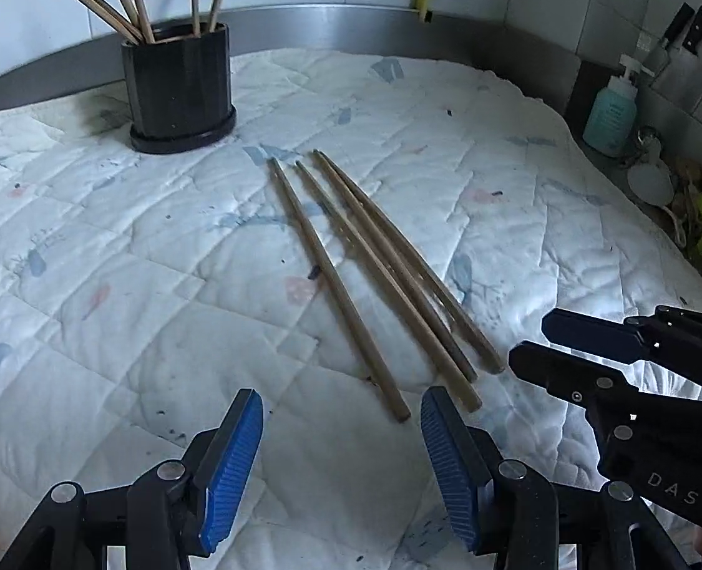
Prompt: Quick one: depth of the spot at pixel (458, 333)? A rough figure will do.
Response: 20 cm

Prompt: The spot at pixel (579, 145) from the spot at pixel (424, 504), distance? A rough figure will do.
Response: 54 cm

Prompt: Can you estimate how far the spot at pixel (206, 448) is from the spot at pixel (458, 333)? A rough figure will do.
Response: 15 cm

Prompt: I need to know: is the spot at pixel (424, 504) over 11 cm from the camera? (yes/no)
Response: yes

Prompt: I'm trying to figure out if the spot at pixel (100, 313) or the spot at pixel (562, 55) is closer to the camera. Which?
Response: the spot at pixel (100, 313)

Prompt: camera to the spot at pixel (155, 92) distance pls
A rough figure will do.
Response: 27 cm

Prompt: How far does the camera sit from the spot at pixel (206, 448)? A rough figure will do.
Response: 8 cm

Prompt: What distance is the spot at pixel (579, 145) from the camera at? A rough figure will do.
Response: 47 cm

